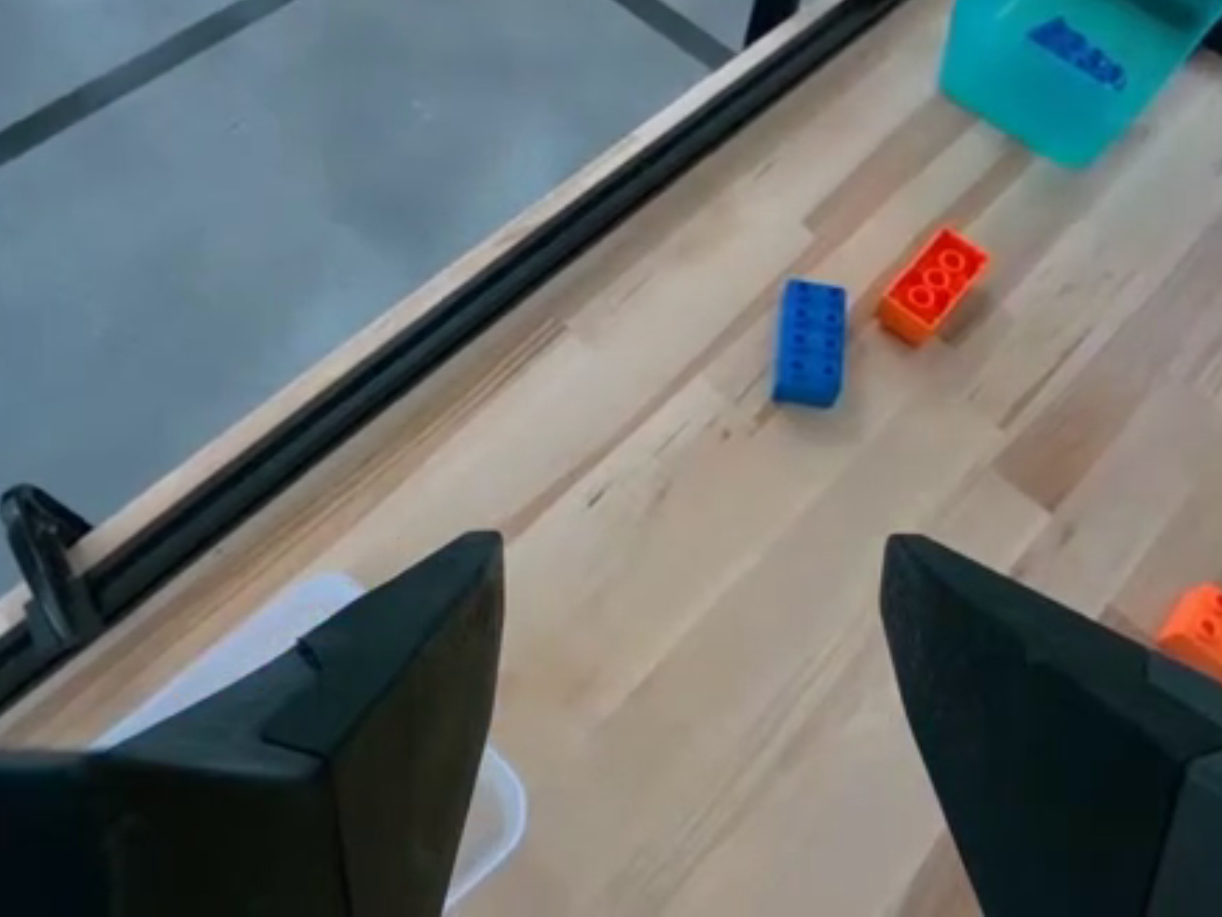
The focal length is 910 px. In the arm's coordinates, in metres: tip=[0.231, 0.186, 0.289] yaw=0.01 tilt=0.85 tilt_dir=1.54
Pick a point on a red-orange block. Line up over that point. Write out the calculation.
Red-orange block: pixel (921, 297)
Where the gripper would land: (623, 819)
Gap right in the picture ≈ 0.157 m
Gap up in the picture ≈ 0.250 m
Picture right, in the arm's axes = (cos(yaw), sin(yaw)) = (cos(0.01), sin(0.01)) = (1.000, 0.010)
Picture up, in the arm's axes = (-sin(yaw), cos(yaw)) = (-0.010, 1.000)
Move = gap right × picture right + gap up × picture up = 0.157 × (1.000, 0.010) + 0.250 × (-0.010, 1.000) = (0.154, 0.252) m
New position = tip + move = (0.231, 0.186) + (0.154, 0.252) = (0.385, 0.438) m
Distance to move = √(0.154² + 0.252²) = 0.295 m
Lined up before the move (within 0.02 m)? 0.295 ≥ 0.02, so no
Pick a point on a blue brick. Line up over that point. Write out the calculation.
Blue brick: pixel (809, 320)
Where the gripper would land: (623, 819)
Gap right in the picture ≈ 0.094 m
Gap up in the picture ≈ 0.233 m
Picture right, in the arm's axes = (cos(yaw), sin(yaw)) = (cos(0.01), sin(0.01)) = (1.000, 0.010)
Picture up, in the arm's axes = (-sin(yaw), cos(yaw)) = (-0.010, 1.000)
Move = gap right × picture right + gap up × picture up = 0.094 × (1.000, 0.010) + 0.233 × (-0.010, 1.000) = (0.092, 0.234) m
New position = tip + move = (0.231, 0.186) + (0.092, 0.234) = (0.323, 0.420) m
Distance to move = √(0.092² + 0.234²) = 0.251 m
Lined up before the move (within 0.02 m)? 0.251 ≥ 0.02, so no
